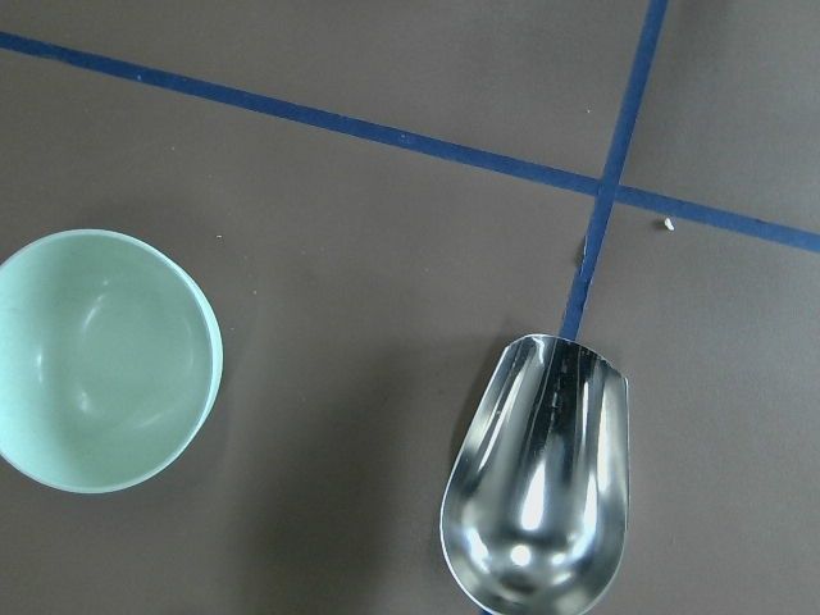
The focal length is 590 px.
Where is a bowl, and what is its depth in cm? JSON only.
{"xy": [112, 342], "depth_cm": 35.4}
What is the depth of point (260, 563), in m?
0.36
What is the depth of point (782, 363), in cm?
33.9
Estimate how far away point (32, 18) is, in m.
0.36
